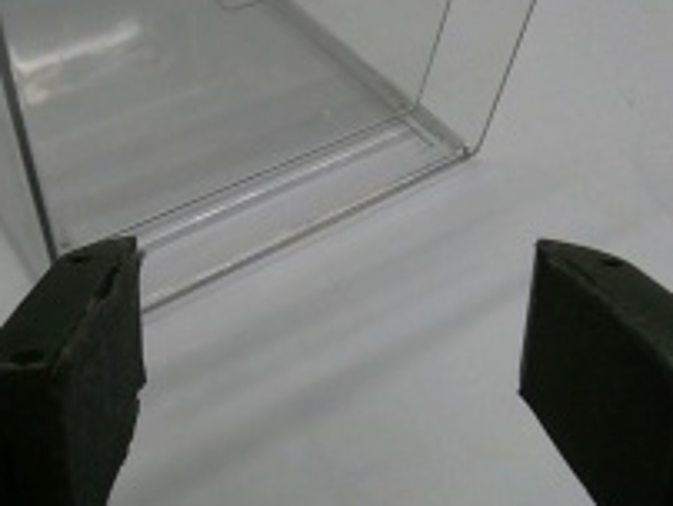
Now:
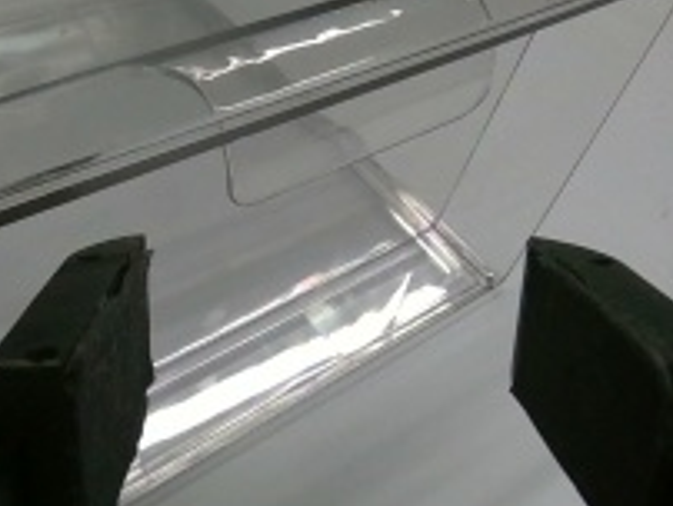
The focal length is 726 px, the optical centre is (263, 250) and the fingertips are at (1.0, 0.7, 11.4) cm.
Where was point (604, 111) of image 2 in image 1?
out of view
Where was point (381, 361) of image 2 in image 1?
[368, 210]
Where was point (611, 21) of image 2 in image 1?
out of view
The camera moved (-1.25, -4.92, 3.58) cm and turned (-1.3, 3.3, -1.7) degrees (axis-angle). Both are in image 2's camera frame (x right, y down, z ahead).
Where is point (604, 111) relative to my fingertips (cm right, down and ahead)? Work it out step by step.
Same point in image 1: out of view, so can't triangulate
Depth by eye ≈ 17.1 cm
Right of the camera = (x - centre x) · depth / focal length = (604 - 263) · 17.1 / 726 = 8.0 cm
Down from the camera = (y - centre y) · depth / focal length = (111 - 250) · 17.1 / 726 = -3.3 cm
From the fingertips = (right, down, depth) - fingertips = (8.0, -3.3, 17.1) - (1.0, 0.7, 11.4) = (7.0, -4.0, 5.7) cm
Would the fingertips close on that exact spot? no
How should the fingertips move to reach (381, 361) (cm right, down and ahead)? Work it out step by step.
Same point in image 1: (368, 210)
Lens distortion: small
With the camera's turn undone = (368, 210) rotated by (1.3, -3.3, 1.7) degrees = (327, 196)
Shift in y = 196 - 361 = -165 px
Pixels from centre = 196 - 250 = -54 px
Depth = (focal length · move down - pixels from centre · move ahead) / shift = (726 · (-4.92) - (-54) · 3.58) / (-165) = (-3571.92 - (-193.32)) / (-165) = -3378.6 / (-165) = 20.5 cm
Right of the camera = (x - centre x) · depth / focal length = (381 - 263) · 20.5 / 726 = 3.3 cm
Down from the camera = (y - centre y) · depth / focal length = (361 - 250) · 20.5 / 726 = 3.1 cm
From the fingertips = (right, down, depth) - fingertips = (3.3, 3.1, 20.5) - (1.0, 0.7, 11.4) = (2.3, 2.4, 9.1) cm
Would the fingertips close on that exact spot? no
